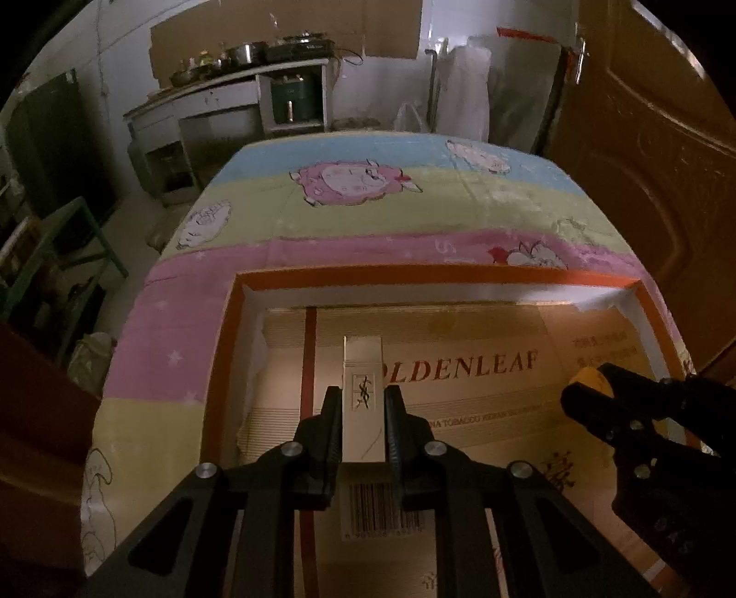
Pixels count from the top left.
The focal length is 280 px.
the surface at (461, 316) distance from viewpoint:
16 centimeters.
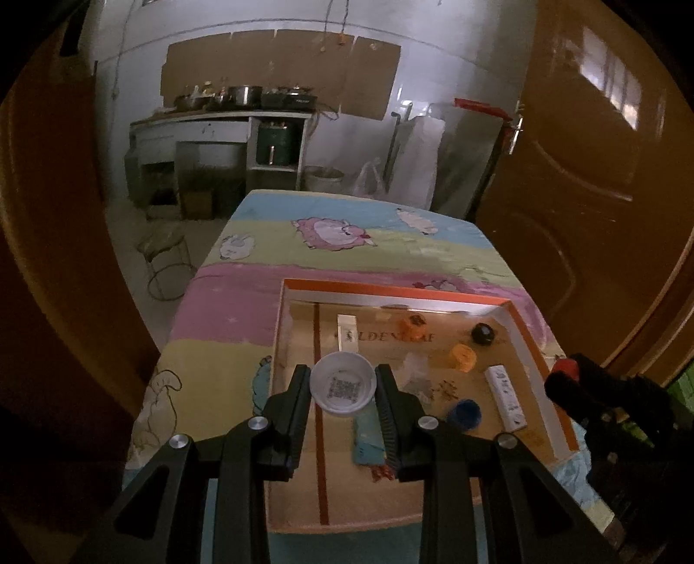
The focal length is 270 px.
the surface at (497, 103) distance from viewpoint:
146 centimeters.
